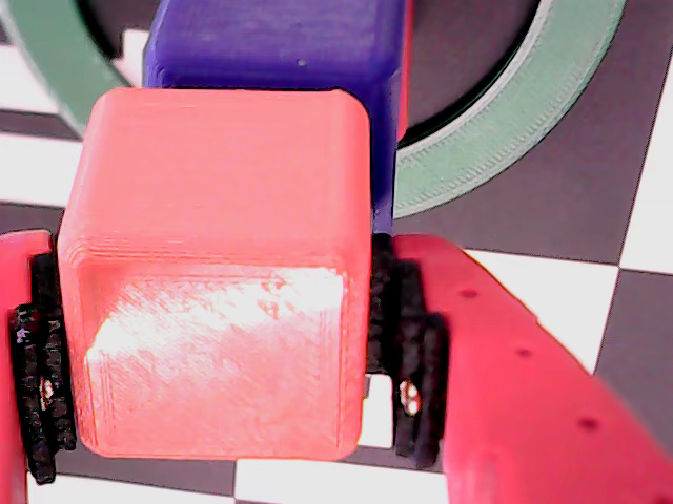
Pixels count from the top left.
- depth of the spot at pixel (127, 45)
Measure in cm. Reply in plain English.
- Estimated at 10cm.
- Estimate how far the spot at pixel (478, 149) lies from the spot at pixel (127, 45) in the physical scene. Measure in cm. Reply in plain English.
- Roughly 5cm.
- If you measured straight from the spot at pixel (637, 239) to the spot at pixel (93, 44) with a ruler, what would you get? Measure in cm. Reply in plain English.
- 9cm or so.
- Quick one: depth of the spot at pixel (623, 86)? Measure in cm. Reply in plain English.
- Looks like 10cm.
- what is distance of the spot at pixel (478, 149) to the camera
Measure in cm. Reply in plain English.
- 10cm from the camera.
